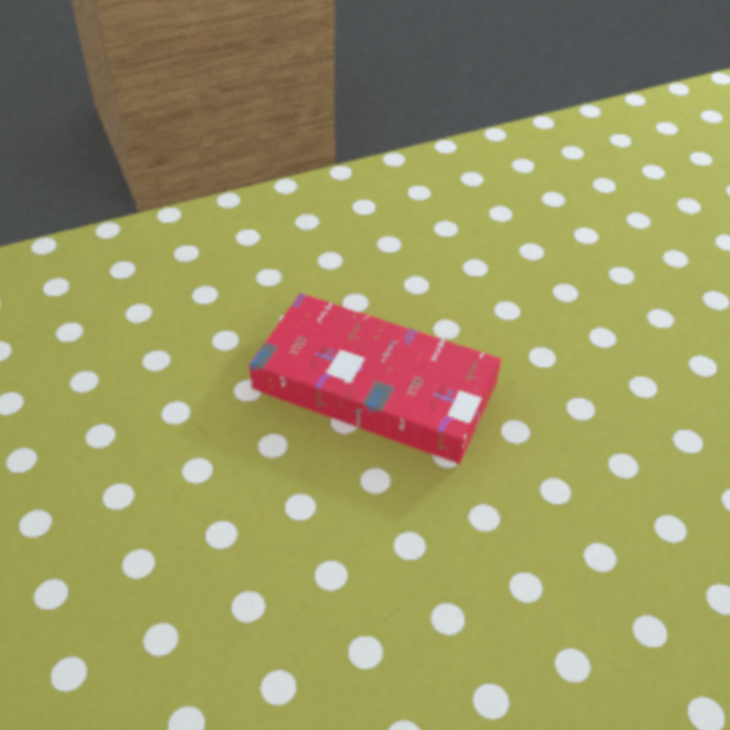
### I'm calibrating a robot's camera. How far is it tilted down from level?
48 degrees

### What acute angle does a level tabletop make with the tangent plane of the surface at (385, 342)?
0 degrees

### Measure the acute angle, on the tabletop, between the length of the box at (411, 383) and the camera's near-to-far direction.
67 degrees

